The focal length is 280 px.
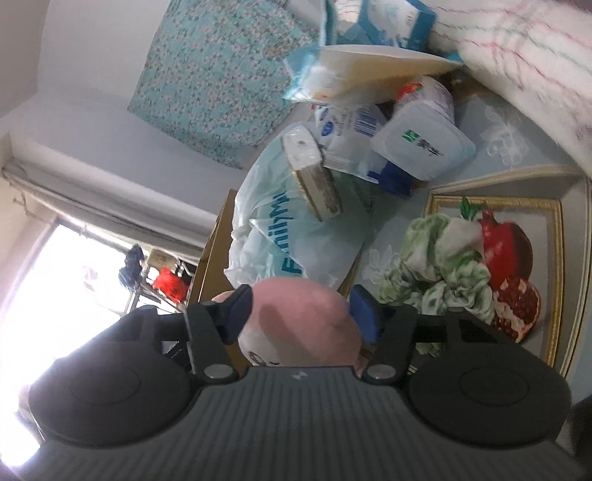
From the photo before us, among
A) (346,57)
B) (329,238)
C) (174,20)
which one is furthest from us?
(174,20)

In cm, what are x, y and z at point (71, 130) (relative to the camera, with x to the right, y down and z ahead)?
(-174.0, -73.7, 148.2)

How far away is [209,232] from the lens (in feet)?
6.255

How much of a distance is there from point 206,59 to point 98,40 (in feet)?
3.300

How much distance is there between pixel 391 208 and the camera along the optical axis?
0.839 feet

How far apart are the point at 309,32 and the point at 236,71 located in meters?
0.569

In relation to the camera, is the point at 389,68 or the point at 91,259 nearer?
the point at 389,68

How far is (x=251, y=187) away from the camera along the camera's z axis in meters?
0.336

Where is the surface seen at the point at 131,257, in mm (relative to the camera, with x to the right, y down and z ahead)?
(-1517, 276, 2175)

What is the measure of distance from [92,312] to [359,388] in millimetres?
3123

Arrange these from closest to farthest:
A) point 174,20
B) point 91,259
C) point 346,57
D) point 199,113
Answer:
point 346,57 < point 174,20 < point 199,113 < point 91,259

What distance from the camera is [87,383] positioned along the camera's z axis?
42mm

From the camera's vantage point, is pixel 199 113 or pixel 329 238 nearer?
pixel 329 238

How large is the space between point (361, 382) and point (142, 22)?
7.536 feet

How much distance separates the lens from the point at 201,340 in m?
0.069

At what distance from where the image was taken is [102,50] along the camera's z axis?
1425 millimetres

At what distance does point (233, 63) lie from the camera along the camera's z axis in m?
1.629

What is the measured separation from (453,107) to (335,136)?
0.340 feet

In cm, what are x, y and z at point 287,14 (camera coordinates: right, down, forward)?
(-7.3, -136.3, 139.6)

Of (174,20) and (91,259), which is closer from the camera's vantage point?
(174,20)

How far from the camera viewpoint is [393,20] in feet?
0.669

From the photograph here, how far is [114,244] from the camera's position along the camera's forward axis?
8.342ft

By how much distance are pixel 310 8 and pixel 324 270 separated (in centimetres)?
181.9
